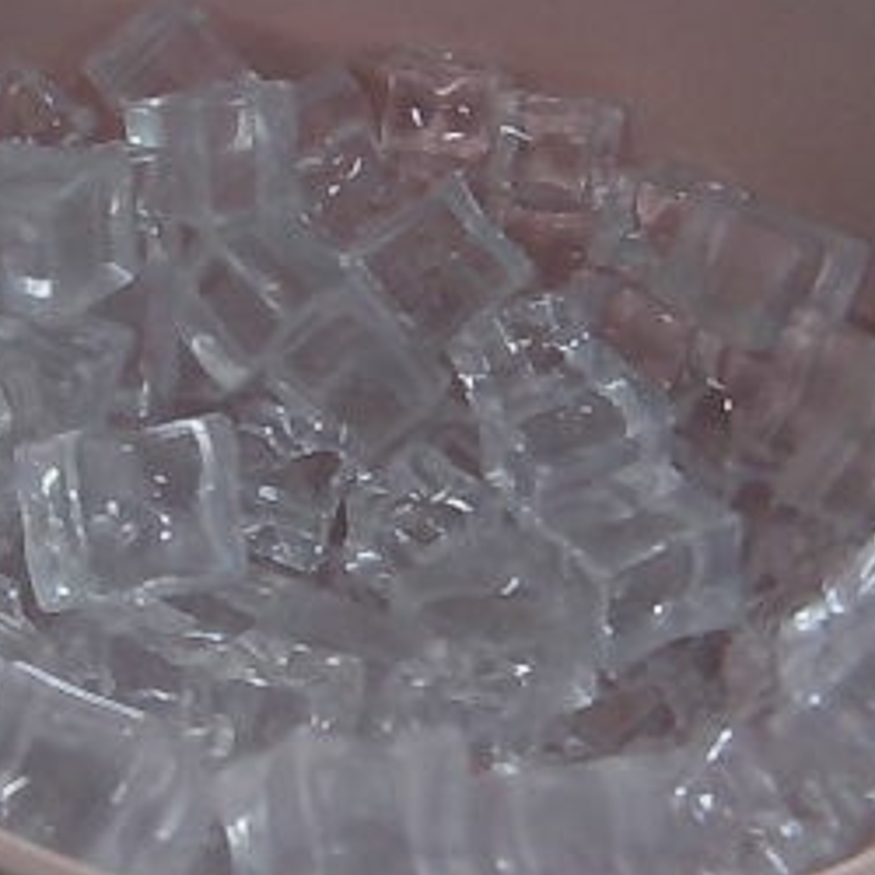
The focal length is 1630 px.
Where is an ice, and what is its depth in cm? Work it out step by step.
Pixel: (131, 509)
Edge pixels: (26, 526), (237, 496)
Apparent span = sqrt((237 - 26)^2 + (526 - 496)^2) = 213 px
Real span ≈ 2.9 cm
Distance = focal length * real span / apparent span = 1630 * 2.9 / 213 = 22.2 cm
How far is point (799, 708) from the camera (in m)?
0.195
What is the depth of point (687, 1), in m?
0.271
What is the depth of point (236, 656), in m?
0.208
